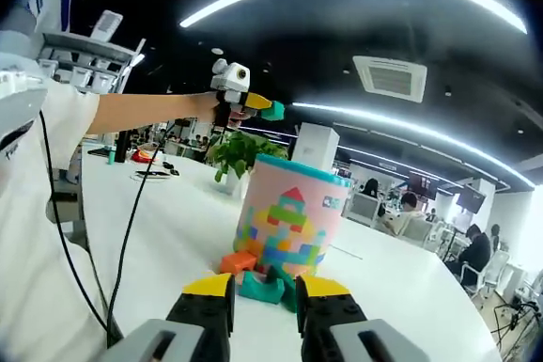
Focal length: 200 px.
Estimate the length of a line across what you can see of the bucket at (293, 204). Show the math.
Physical size ≈ 18.0 cm
Edges: (242, 206), (334, 233)
Size in the image = √((334 − 242)² + (233 − 206)²) = 96 px
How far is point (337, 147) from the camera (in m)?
5.715
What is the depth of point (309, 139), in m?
5.750
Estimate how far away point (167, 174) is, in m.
0.858
